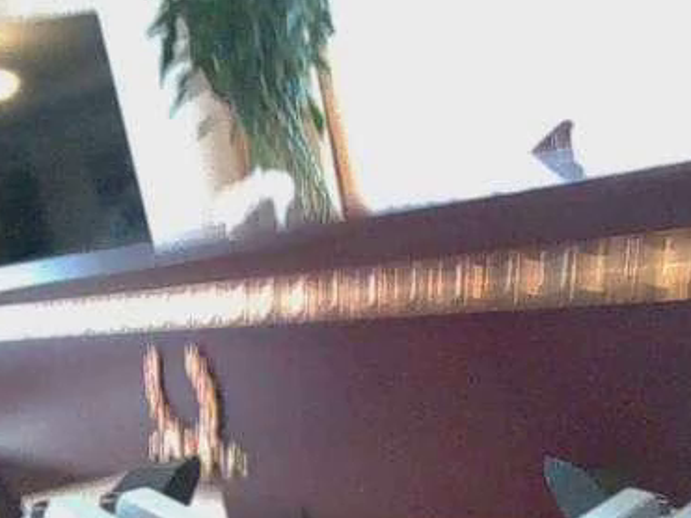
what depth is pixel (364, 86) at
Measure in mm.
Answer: Approx. 3000 mm.
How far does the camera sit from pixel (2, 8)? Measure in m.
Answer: Approx. 2.982 m.
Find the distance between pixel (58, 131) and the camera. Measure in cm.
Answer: Approx. 256.5 cm.
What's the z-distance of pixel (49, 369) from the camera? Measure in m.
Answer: Approx. 0.534 m.
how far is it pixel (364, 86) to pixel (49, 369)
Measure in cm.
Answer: Approx. 260.2 cm.
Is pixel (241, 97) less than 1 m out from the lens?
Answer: Nope.
